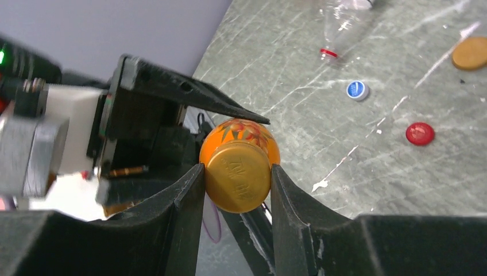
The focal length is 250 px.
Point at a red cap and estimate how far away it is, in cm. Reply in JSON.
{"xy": [420, 131], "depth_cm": 33.5}
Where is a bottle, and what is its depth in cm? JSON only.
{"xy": [239, 153], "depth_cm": 13.7}
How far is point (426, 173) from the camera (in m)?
0.334
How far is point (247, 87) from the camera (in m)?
0.590
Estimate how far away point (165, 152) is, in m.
0.236
